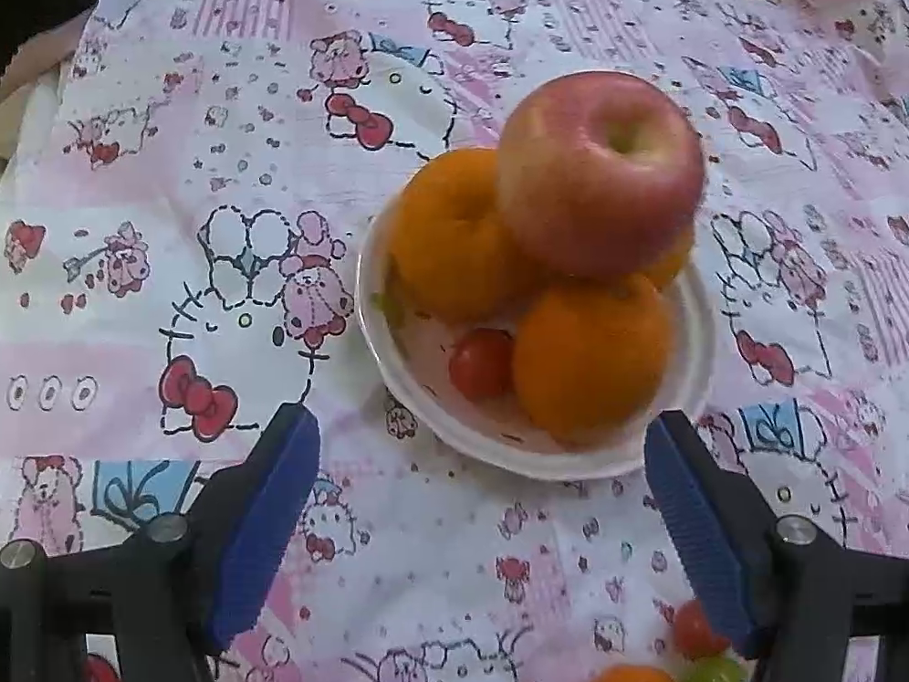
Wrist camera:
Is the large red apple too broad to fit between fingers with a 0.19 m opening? no
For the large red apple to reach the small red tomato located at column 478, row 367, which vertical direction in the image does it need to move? down
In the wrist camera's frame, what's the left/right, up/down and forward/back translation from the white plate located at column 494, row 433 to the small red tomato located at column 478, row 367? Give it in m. 0.007 m to the left, 0.030 m up, 0.007 m forward
